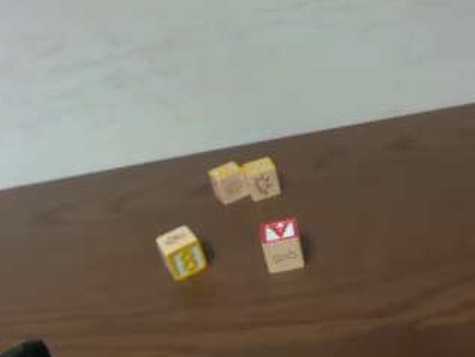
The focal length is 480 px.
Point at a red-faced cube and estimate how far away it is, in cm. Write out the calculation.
Position in the image: (281, 244)
Endpoints: (277, 220), (285, 269)
Size in pixels = sqrt((285 - 277)^2 + (269 - 220)^2) = 50 px
Actual size: about 3.9 cm
Distance from the camera = focal length * actual size / size in pixels = 480 * 3.9 / 50 = 37.4 cm
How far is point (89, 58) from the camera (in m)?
0.56
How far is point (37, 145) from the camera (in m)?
0.62
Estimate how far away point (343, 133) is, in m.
0.58
